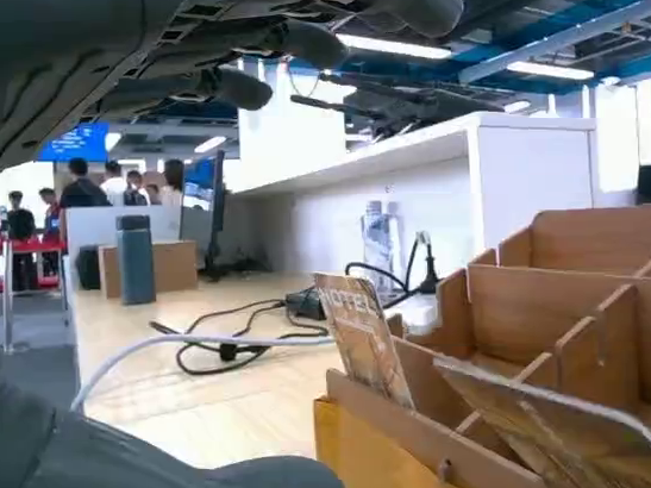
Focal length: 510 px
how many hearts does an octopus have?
three hearts

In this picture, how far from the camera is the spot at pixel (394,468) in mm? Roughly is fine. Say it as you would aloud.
One hundred ninety-two millimetres.

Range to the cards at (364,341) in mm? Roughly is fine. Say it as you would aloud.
Two hundred three millimetres.

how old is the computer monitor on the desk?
there's no way to tell its age from the photo.

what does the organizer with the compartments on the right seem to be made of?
it looks like it's made of thin brown wood or fiberboard.

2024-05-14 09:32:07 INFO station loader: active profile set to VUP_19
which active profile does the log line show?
VUP_19

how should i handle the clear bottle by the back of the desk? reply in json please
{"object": "clear bottle", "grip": "gentle, around the middle", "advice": "keep it upright and don't squeeze hard"}

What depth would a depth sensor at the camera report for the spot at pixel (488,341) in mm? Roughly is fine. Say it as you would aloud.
Two hundred seventy millimetres.

